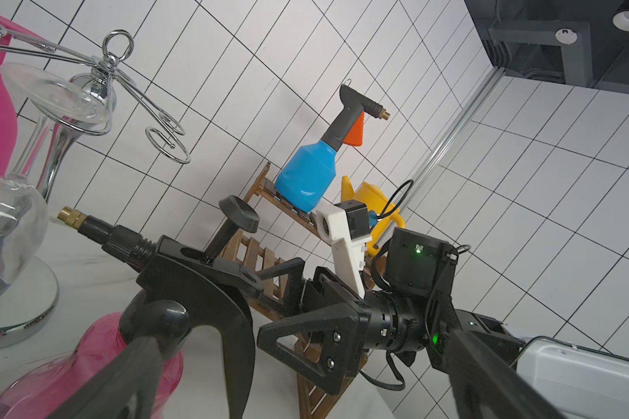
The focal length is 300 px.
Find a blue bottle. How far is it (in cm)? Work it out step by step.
Position in the image: (307, 174)
Opposite edges: (286, 200), (367, 98)
Apparent size = sqrt((367 - 286)**2 + (200 - 98)**2) = 130 px
Real size ~ 23.8 cm
Distance from the camera = focal length * real size / apparent size = 300 * 23.8 / 130 = 54.9 cm
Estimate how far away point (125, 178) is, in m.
0.568
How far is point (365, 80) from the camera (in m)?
0.744
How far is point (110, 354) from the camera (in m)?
0.209
